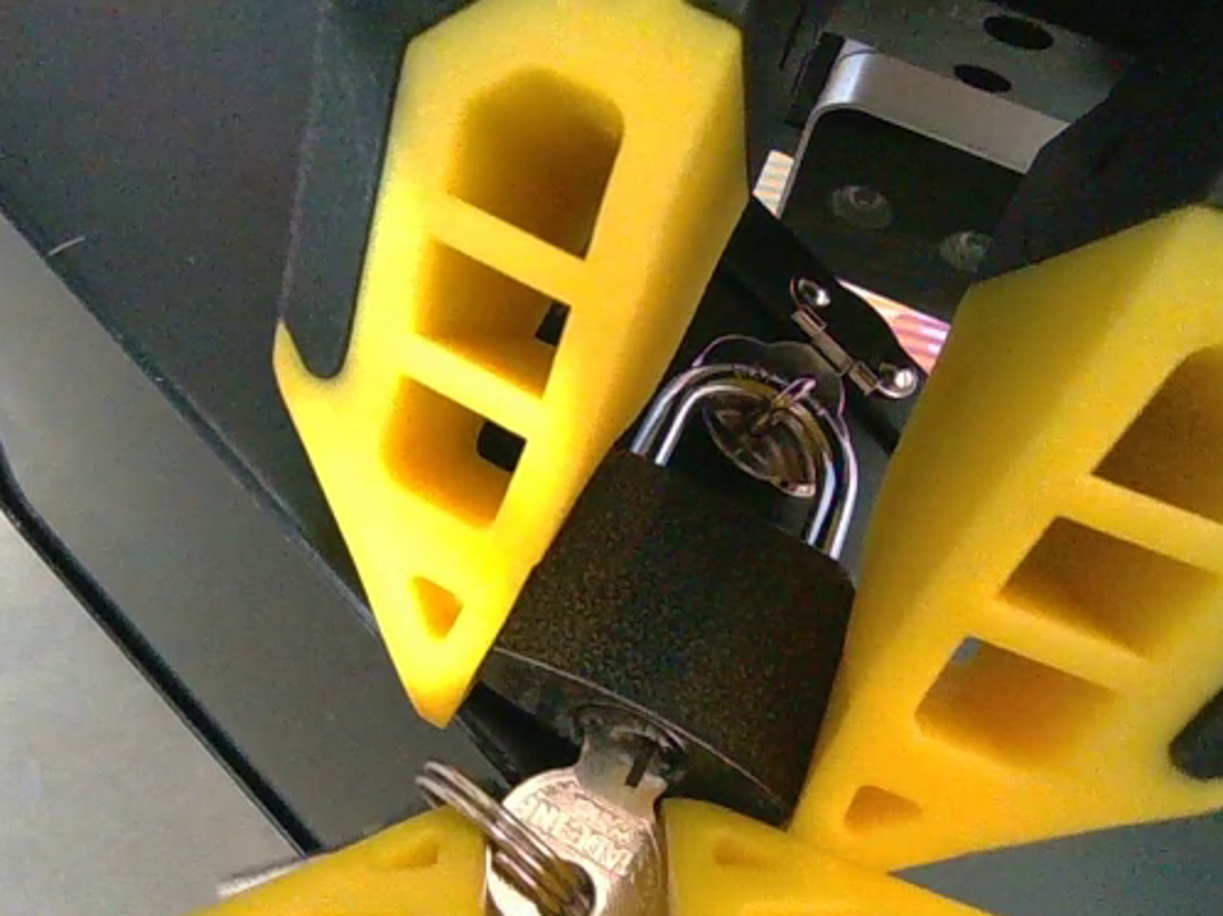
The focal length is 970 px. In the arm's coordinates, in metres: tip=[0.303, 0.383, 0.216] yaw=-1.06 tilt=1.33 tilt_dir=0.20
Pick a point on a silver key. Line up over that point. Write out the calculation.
Silver key: pixel (593, 809)
Going straight down, the gripper lands at: (578, 858)
Offset right in the picture ≈ -0.009 m
Offset up in the picture ≈ -0.001 m
Picture right, in the arm's axes = (cos(yaw), sin(yaw)) = (cos(-1.06), sin(-1.06)) = (0.489, -0.872)
Picture up, in the arm's axes = (-sin(yaw), cos(yaw)) = (0.872, 0.489)
Move = offset right · picture right + offset up · picture up = -0.009 · (0.489, -0.872) + (-0.001) · (0.872, 0.489) = (-0.005, 0.007) m
Target = tip + move = (0.303, 0.383) + (-0.005, 0.007) = (0.298, 0.390) m
Distance to move = √((-0.005)² + 0.007²) = 0.009 m
Lined up to begin with (within 0.02 m)? 0.009 < 0.02, so yes
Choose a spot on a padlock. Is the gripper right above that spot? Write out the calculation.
Padlock: pixel (669, 612)
Going straight down, the gripper lands at: (578, 858)
Offset right in the picture ≈ -0.013 m (measured in the arm's xy plane; from this camera angle, the point appears right of the landing spot)
Offset up in the picture ≈ 0.012 m
Picture right, in the arm's axes = (cos(yaw), sin(yaw)) = (cos(-1.06), sin(-1.06)) = (0.489, -0.872)
Picture up, in the arm's axes = (-sin(yaw), cos(yaw)) = (0.872, 0.489)
Move = offset right · picture right + offset up · picture up = -0.013 · (0.489, -0.872) + 0.012 · (0.872, 0.489) = (0.004, 0.017) m
Target = tip + move = (0.303, 0.383) + (0.004, 0.017) = (0.307, 0.400) m
Distance to move = √(0.004² + 0.017²) = 0.017 m
Lined up (within 0.02 m)? 0.017 < 0.02, so yes
